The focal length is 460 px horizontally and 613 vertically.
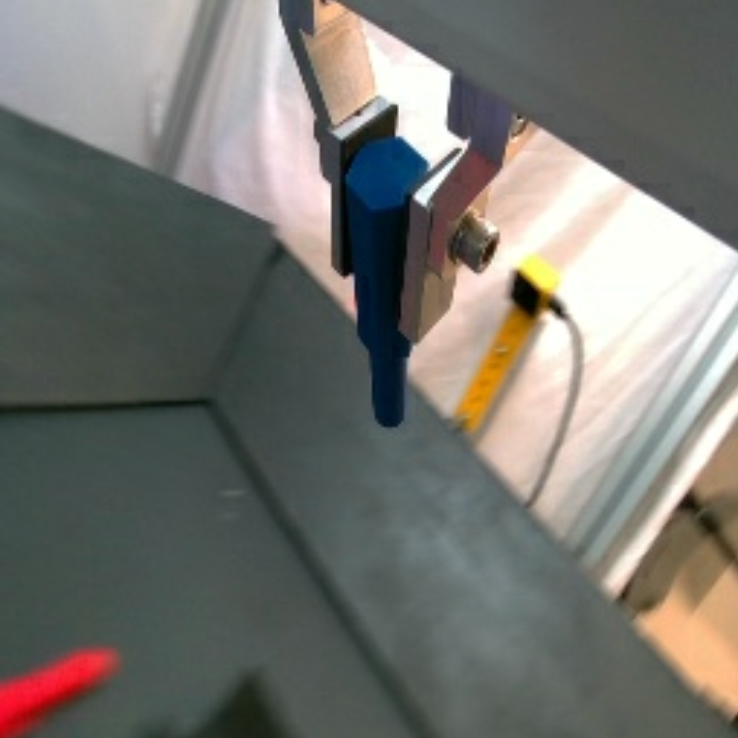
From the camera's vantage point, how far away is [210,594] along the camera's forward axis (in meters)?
0.391

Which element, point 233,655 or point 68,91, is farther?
point 68,91

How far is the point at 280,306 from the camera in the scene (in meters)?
0.647

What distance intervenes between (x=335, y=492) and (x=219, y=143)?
61.5 centimetres

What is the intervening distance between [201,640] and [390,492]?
233 mm

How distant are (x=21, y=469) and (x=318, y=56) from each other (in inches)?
15.48

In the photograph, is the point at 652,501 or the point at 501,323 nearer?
the point at 652,501

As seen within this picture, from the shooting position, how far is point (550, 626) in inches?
17.71

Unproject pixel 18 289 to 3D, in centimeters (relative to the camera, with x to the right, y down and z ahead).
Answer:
(-31.9, -5.5, 40.5)

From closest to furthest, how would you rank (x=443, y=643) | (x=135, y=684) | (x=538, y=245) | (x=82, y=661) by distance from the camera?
(x=82, y=661)
(x=135, y=684)
(x=443, y=643)
(x=538, y=245)

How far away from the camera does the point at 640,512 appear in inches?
19.46

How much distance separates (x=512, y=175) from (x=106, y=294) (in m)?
0.527

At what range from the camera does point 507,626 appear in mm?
451

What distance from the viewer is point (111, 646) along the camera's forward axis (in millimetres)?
315

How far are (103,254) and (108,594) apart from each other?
26.9 centimetres

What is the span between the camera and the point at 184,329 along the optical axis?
1.810ft

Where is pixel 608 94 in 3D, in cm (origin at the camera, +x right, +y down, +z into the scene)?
(3.2, -2.8, 6.2)

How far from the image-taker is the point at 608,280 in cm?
56.4

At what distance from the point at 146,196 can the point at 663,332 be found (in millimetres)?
607

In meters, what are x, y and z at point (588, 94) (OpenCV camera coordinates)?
(0.031, -0.029, 0.064)

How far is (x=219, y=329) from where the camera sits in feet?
1.962

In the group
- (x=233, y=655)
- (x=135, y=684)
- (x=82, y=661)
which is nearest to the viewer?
(x=82, y=661)

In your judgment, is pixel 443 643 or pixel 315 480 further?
pixel 315 480
